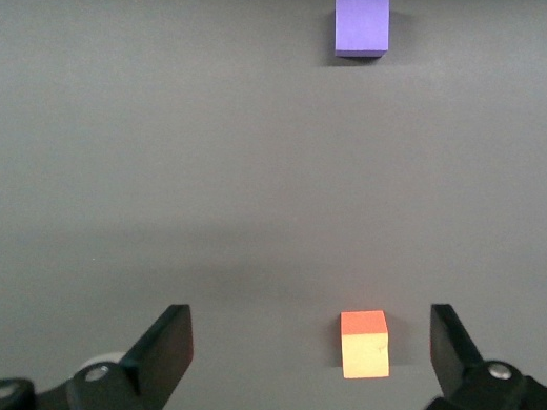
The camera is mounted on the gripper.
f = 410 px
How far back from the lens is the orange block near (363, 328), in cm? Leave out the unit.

54

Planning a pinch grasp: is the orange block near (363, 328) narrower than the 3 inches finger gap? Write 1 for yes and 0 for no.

1

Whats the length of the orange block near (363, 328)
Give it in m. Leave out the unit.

0.08

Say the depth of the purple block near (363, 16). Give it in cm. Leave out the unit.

47

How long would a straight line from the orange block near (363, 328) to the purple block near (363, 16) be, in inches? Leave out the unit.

16

